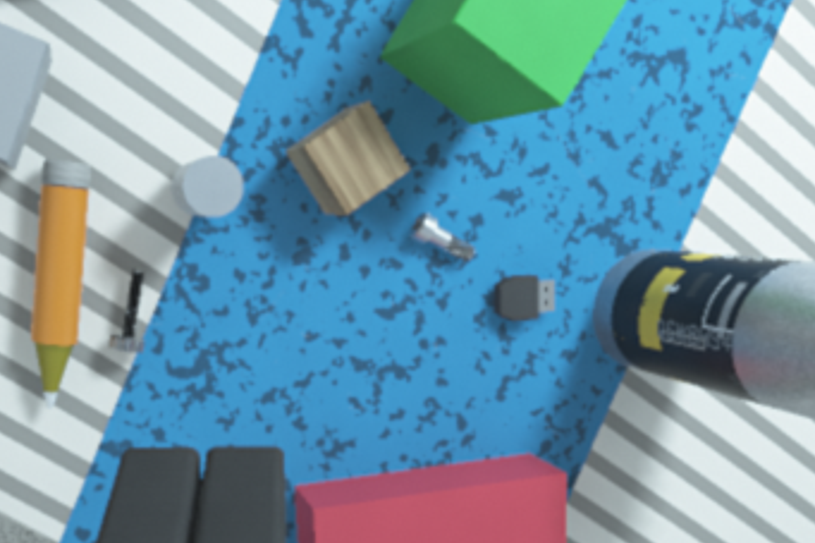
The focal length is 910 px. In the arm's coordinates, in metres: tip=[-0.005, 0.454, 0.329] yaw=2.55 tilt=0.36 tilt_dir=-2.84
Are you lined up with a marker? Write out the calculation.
Marker: at (58, 269)
Spot straight below the gripper: (108, 297)
Error right in the image ~ -0.019 m
Error up in the image ~ 0.014 m
Image right, in the arm's axes = (cos(yaw), sin(yaw)) = (cos(2.55), sin(2.55)) = (-0.830, 0.558)
Image up, in the arm's axes = (-sin(yaw), cos(yaw)) = (-0.558, -0.830)
Move = error right * image right + error up * image up = -0.019 * (-0.830, 0.558) + 0.014 * (-0.558, -0.830) = (0.008, -0.022) m
Target = tip + move = (-0.005, 0.454) + (0.008, -0.022) = (0.003, 0.432) m
Distance to move = sqrt(0.008**2 + (-0.022)**2) = 0.023 m
Lined up (within 0.02 m)? 0.023 >= 0.02, so no
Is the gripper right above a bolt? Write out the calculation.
Bolt: at (130, 319)
Spot straight below the gripper: (108, 297)
Error right in the image ~ 0.008 m
Error up in the image ~ -0.008 m
Image right, in the arm's axes = (cos(yaw), sin(yaw)) = (cos(2.55), sin(2.55)) = (-0.830, 0.558)
Image up, in the arm's axes = (-sin(yaw), cos(yaw)) = (-0.558, -0.830)
Move = error right * image right + error up * image up = 0.008 * (-0.830, 0.558) + (-0.008) * (-0.558, -0.830) = (-0.002, 0.011) m
Target = tip + move = (-0.005, 0.454) + (-0.002, 0.011) = (-0.007, 0.465) m
Distance to move = sqrt((-0.002)**2 + 0.011**2) = 0.011 m
Lined up (within 0.02 m)? 0.011 < 0.02, so yes
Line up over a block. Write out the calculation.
Block: at (347, 159)
Spot straight below the gripper: (108, 297)
Error right in the image ~ 0.094 m
Error up in the image ~ 0.056 m
Image right, in the arm's axes = (cos(yaw), sin(yaw)) = (cos(2.55), sin(2.55)) = (-0.830, 0.558)
Image up, in the arm's axes = (-sin(yaw), cos(yaw)) = (-0.558, -0.830)
Move = error right * image right + error up * image up = 0.094 * (-0.830, 0.558) + 0.056 * (-0.558, -0.830) = (-0.109, 0.006) m
Target = tip + move = (-0.005, 0.454) + (-0.109, 0.006) = (-0.114, 0.460) m
Distance to move = sqrt((-0.109)**2 + 0.006**2) = 0.109 m
Lined up before the move (within 0.02 m)? 0.109 >= 0.02, so no
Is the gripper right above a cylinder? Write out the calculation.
Cylinder: at (206, 187)
Spot straight below the gripper: (108, 297)
Error right in the image ~ 0.036 m
Error up in the image ~ 0.045 m
Image right, in the arm's axes = (cos(yaw), sin(yaw)) = (cos(2.55), sin(2.55)) = (-0.830, 0.558)
Image up, in the arm's axes = (-sin(yaw), cos(yaw)) = (-0.558, -0.830)
Move = error right * image right + error up * image up = 0.036 * (-0.830, 0.558) + 0.045 * (-0.558, -0.830) = (-0.055, -0.017) m
Target = tip + move = (-0.005, 0.454) + (-0.055, -0.017) = (-0.060, 0.437) m
Distance to move = sqrt((-0.055)**2 + (-0.017)**2) = 0.058 m
Lined up (within 0.02 m)? 0.058 >= 0.02, so no
